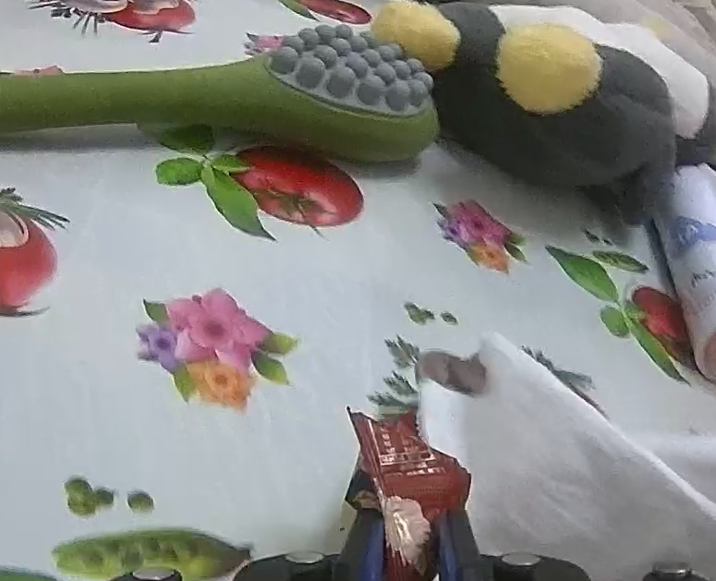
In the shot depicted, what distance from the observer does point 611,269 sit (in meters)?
0.426

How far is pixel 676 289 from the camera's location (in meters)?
0.424

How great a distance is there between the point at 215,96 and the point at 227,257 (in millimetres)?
96

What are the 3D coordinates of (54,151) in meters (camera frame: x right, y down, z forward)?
(-0.138, -0.065, 0.290)

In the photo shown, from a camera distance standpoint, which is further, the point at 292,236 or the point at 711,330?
the point at 711,330

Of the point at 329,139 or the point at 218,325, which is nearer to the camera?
the point at 218,325

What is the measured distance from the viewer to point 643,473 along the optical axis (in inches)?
6.73

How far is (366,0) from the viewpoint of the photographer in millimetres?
608

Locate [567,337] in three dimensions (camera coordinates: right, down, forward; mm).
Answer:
(108, 23, 346)

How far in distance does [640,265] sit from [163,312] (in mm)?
332

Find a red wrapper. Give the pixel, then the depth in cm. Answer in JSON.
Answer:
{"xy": [406, 470], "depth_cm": 15.4}

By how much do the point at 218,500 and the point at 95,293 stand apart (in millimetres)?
92

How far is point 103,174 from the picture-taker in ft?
0.962

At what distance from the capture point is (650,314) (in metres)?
0.407

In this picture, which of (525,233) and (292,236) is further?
(525,233)

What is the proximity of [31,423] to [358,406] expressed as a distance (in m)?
0.118

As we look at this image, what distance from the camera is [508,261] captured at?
0.377 meters

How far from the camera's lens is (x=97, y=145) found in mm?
307
